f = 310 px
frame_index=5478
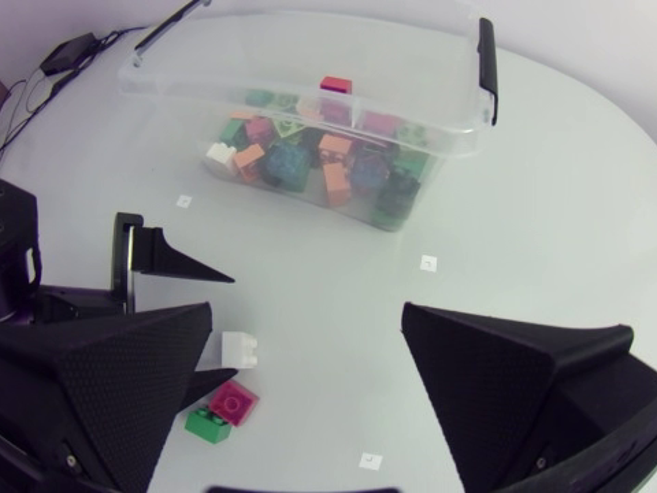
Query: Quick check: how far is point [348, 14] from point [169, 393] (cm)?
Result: 33.2 cm.
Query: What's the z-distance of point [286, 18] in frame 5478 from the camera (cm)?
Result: 26.6 cm.
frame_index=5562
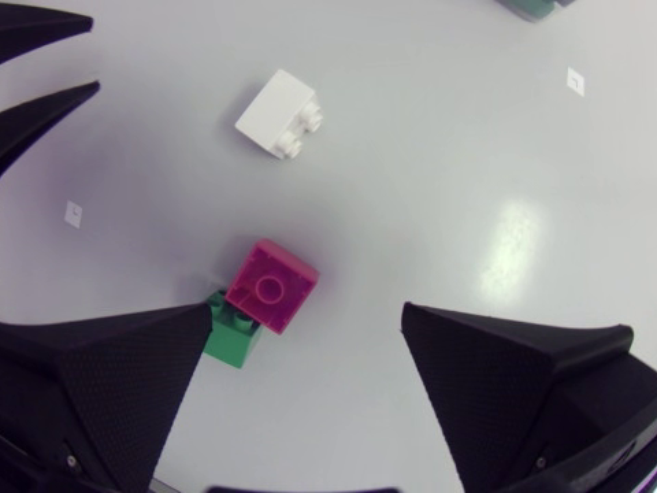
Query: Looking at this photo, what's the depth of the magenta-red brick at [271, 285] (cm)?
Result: 14.3 cm.
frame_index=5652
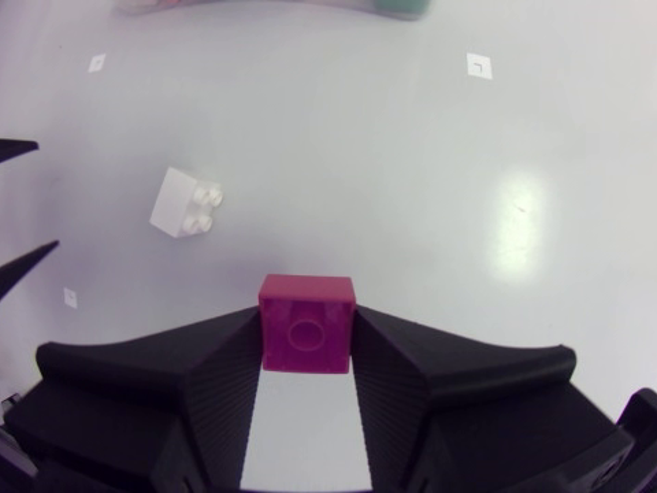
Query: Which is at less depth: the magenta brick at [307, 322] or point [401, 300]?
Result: The magenta brick at [307, 322].
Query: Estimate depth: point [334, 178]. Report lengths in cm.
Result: 16.3 cm.
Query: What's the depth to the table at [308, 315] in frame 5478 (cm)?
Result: 28.3 cm.
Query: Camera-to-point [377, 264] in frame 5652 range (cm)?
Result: 16.7 cm.
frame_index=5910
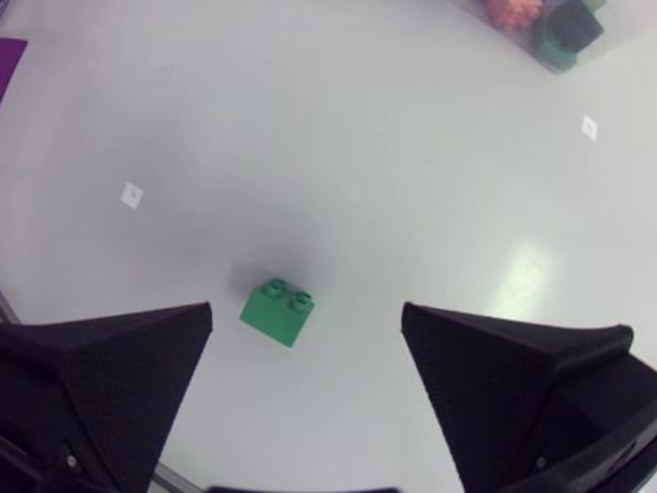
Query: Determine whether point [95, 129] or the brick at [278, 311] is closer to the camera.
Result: The brick at [278, 311].
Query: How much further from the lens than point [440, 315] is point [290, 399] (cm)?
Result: 10.6 cm.
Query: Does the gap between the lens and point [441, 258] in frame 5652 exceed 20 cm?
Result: No.
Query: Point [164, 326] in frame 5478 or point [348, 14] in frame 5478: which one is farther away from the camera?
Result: Point [348, 14] in frame 5478.
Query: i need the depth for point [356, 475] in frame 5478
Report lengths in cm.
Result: 22.4 cm.
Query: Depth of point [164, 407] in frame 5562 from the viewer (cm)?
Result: 6.7 cm.
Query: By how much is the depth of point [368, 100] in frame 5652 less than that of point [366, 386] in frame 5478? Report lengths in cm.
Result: 10.0 cm.
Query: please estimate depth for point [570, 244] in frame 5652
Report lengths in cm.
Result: 15.4 cm.
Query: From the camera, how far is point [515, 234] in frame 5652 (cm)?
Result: 15.7 cm.
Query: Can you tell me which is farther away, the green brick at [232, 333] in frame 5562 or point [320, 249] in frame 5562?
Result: Point [320, 249] in frame 5562.
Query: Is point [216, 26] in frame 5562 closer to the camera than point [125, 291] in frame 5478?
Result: Yes.
